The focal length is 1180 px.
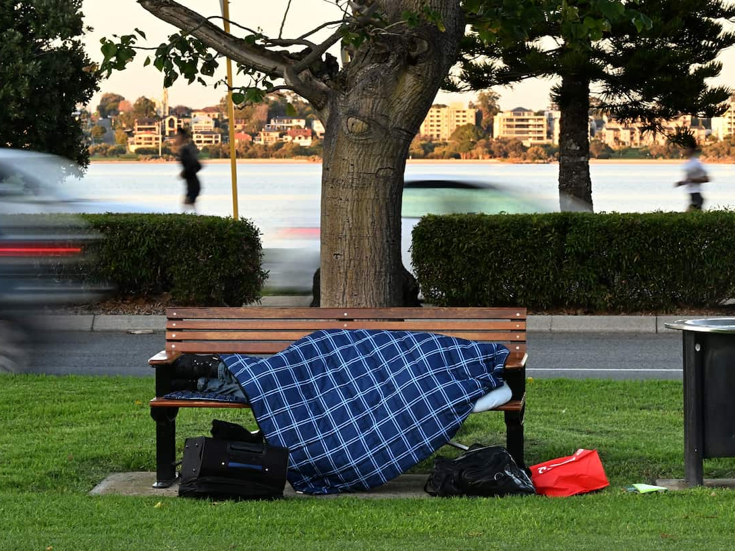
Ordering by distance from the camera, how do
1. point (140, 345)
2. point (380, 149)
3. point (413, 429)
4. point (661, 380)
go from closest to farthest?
point (413, 429) < point (380, 149) < point (661, 380) < point (140, 345)

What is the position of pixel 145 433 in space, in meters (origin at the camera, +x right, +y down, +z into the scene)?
(-1.31, 0.93, 6.99)

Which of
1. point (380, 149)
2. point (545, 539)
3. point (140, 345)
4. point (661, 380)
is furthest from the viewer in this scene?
point (140, 345)

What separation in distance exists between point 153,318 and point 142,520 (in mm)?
8090

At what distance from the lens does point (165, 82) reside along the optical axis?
24.0ft

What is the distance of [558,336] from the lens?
12338mm

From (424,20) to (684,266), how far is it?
6789 millimetres

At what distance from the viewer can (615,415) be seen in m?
7.54

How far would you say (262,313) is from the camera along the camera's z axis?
6390 millimetres

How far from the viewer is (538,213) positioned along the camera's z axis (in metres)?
13.1

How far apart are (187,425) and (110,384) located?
5.64 feet

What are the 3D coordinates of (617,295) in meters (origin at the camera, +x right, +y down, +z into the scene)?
(2.75, 0.22, 12.98)

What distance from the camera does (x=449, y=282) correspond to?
13170 millimetres

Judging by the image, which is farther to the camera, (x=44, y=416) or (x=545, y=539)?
(x=44, y=416)

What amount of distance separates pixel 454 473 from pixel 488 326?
0.93 metres

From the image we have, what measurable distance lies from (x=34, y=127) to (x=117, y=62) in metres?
19.8

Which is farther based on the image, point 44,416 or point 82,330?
point 82,330

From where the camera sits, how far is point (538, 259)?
42.6 feet

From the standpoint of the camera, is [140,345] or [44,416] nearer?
[44,416]

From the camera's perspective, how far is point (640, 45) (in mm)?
17284

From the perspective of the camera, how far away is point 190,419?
747cm

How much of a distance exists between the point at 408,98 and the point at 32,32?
19798 mm

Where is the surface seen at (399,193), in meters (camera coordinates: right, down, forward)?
(0.20, -0.50, 7.28)
